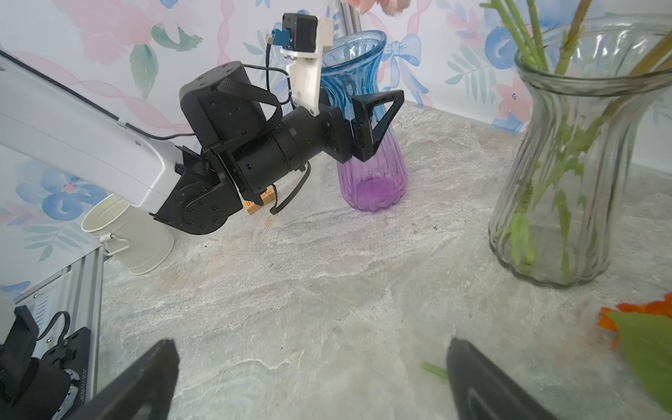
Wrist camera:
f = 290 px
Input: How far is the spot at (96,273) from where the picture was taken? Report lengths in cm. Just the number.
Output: 53.5
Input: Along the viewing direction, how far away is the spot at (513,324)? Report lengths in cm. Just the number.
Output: 30.6
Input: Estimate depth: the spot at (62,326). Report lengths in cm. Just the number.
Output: 44.6
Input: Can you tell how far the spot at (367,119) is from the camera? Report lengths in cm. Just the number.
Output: 29.7
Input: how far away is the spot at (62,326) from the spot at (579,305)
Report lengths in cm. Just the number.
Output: 70.8
